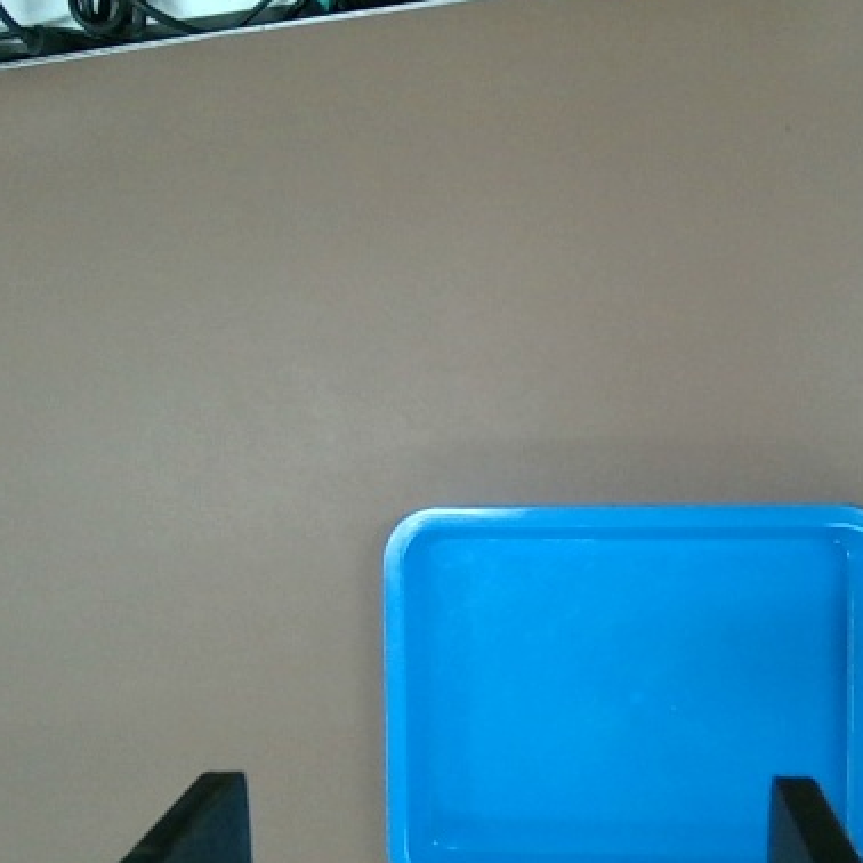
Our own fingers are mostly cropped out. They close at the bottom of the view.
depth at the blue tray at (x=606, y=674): 23.8 inches
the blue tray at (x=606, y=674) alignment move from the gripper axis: 1.5 inches to the right, 4.0 inches down
